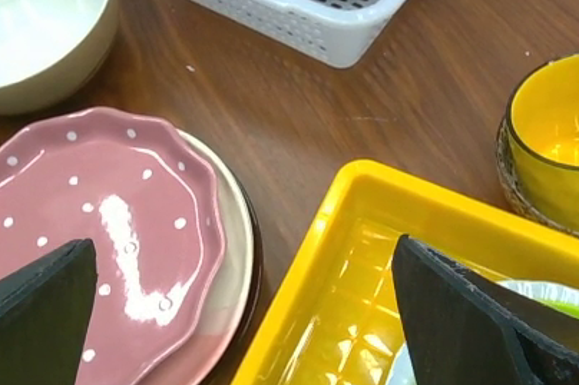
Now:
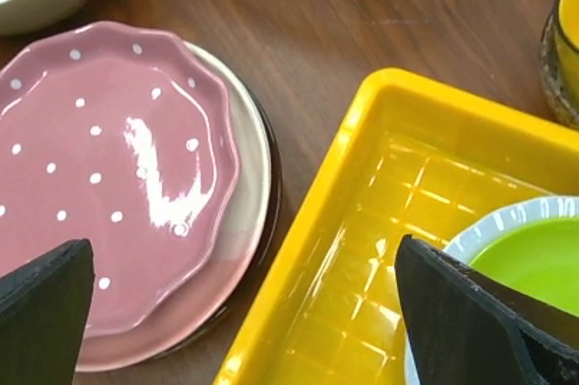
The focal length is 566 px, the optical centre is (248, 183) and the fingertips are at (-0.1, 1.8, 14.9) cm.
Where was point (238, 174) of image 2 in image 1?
[224, 251]
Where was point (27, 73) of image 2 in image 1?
[25, 151]
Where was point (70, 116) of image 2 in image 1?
[63, 193]
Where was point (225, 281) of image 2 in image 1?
[206, 357]
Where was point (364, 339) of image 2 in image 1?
out of view
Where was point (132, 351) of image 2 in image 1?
out of view
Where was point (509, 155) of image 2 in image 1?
[472, 242]
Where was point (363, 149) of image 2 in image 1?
[338, 234]
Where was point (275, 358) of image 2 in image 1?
out of view
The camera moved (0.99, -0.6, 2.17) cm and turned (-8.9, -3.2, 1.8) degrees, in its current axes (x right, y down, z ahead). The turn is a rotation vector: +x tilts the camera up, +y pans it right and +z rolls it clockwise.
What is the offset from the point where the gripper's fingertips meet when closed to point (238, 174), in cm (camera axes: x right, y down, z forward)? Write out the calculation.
In image 1: (224, 251)
Lens distortion: small
Corrected for the turn = (224, 251) rotated by (8.9, 3.2, -1.8) degrees = (256, 163)
Disparity in x = 256 - 238 = 18 px
Pixels from centre = 256 - 248 = 8 px
Depth = (focal length * move right - pixels from centre * move ahead) / disparity = (566 * 0.99 - 8 * 2.17) / 18 = (560.34 - 17.36) / 18 = 542.98 / 18 = 30.2 cm
Right of the camera = (x - centre x) * depth / focal length = (238 - 248) * 30.2 / 566 = -0.5 cm
Down from the camera = (y - centre y) * depth / focal length = (174 - 183) * 30.2 / 566 = -0.5 cm
From the fingertips = (right, down, depth) - fingertips = (-0.5, -0.5, 30.2) - (-0.1, 1.8, 14.9) = (-0.4, -2.3, 15.3) cm
Between the fingers? no
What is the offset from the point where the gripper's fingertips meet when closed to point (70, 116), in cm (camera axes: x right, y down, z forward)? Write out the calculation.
In image 1: (63, 193)
Lens distortion: small
Corrected for the turn = (63, 193) rotated by (8.9, 3.2, -1.8) degrees = (95, 110)
Disparity in x = 95 - 70 = 25 px
Pixels from centre = 95 - 248 = -153 px
Depth = (focal length * move right - pixels from centre * move ahead) / disparity = (566 * 0.99 - (-153) * 2.17) / 25 = (560.34 - (-332.01)) / 25 = 892.35 / 25 = 35.7 cm
Right of the camera = (x - centre x) * depth / focal length = (70 - 248) * 35.7 / 566 = -11.2 cm
Down from the camera = (y - centre y) * depth / focal length = (116 - 183) * 35.7 / 566 = -4.2 cm
From the fingertips = (right, down, depth) - fingertips = (-11.2, -4.2, 35.7) - (-0.1, 1.8, 14.9) = (-11.1, -6.0, 20.8) cm
Between the fingers? no
